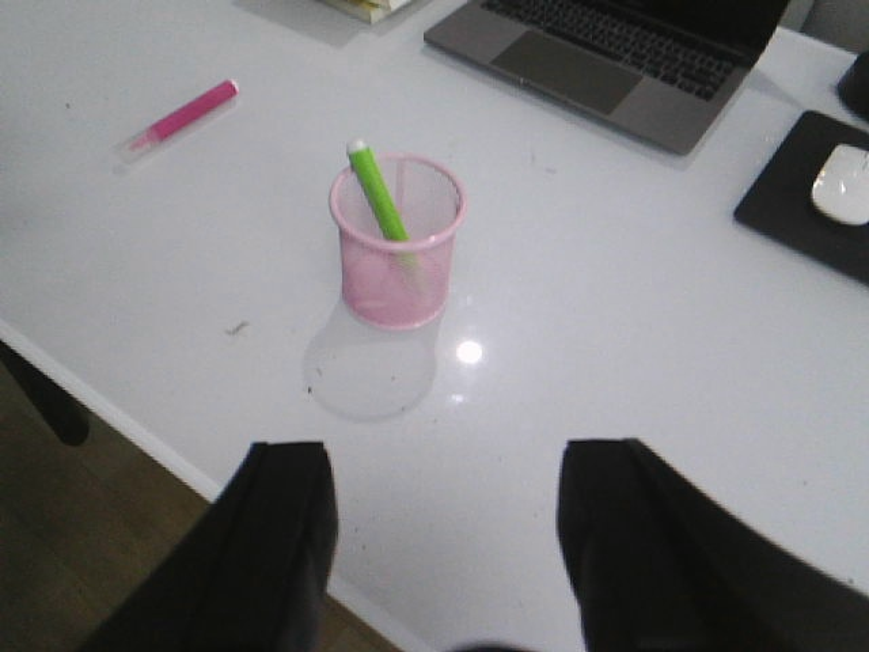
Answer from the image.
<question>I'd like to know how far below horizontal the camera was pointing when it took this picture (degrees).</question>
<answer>55 degrees</answer>
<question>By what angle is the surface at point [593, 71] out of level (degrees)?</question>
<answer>0 degrees</answer>
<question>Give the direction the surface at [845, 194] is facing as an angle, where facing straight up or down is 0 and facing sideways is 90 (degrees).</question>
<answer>12 degrees</answer>
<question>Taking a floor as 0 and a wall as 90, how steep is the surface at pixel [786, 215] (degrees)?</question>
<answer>0 degrees</answer>
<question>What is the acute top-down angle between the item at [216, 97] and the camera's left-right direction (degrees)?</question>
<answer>46 degrees</answer>
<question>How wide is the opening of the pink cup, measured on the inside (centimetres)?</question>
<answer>8.0 cm</answer>
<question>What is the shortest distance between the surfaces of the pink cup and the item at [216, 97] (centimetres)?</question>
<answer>22.6 cm</answer>
